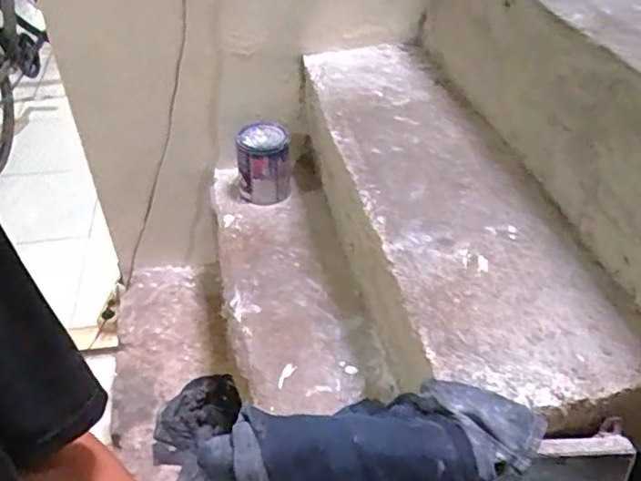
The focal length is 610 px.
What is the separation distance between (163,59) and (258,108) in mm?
196

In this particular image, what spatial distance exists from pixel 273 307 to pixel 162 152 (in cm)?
47.2

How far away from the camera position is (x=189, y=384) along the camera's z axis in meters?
1.202

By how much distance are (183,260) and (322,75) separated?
0.594 m

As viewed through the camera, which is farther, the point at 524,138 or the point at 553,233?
the point at 524,138

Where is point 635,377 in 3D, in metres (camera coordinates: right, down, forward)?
(0.329, 0.143, 0.638)

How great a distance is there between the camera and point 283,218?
1191 mm

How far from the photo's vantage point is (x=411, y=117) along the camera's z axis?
99.7 cm

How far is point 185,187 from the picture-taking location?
52.19 inches

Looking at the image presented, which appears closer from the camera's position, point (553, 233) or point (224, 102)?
point (553, 233)

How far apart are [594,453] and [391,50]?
2.492ft

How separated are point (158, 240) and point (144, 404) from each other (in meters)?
0.391

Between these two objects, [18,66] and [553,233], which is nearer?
[553,233]

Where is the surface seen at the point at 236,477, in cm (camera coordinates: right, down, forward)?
(-8.4, 23.7, 60.9)

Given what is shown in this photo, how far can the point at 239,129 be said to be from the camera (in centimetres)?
120.8

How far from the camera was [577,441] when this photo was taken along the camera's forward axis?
645 millimetres

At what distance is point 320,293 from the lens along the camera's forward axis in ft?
3.406

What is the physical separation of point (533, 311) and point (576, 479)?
0.183 m

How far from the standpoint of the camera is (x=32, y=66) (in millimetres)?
2255

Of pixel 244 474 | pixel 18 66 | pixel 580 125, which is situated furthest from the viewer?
pixel 18 66

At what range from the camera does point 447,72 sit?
1055 mm

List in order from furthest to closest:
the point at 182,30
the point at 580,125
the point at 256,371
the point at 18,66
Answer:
the point at 18,66 → the point at 182,30 → the point at 256,371 → the point at 580,125

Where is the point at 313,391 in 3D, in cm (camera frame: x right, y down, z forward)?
(-1.0, 22.3, 90.4)
